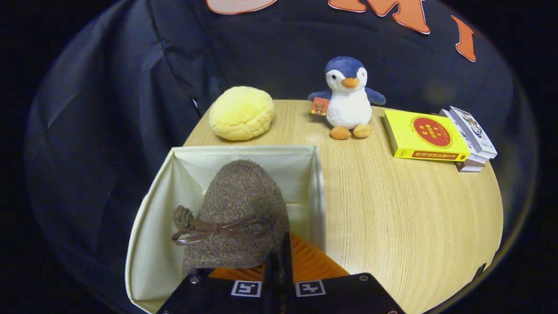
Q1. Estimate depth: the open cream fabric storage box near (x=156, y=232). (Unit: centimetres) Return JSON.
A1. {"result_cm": 17.0}

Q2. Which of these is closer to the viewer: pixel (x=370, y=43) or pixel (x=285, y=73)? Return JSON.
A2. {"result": "pixel (x=370, y=43)"}

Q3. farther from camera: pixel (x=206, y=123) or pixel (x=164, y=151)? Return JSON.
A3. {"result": "pixel (x=164, y=151)"}

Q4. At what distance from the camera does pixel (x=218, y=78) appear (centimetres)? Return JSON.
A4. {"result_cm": 70.4}

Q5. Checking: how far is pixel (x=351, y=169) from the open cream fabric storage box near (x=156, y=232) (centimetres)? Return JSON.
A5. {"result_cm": 38.6}

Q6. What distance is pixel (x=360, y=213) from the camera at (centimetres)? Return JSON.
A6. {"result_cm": 29.5}

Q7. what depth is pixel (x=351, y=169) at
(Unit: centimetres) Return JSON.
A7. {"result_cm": 36.8}

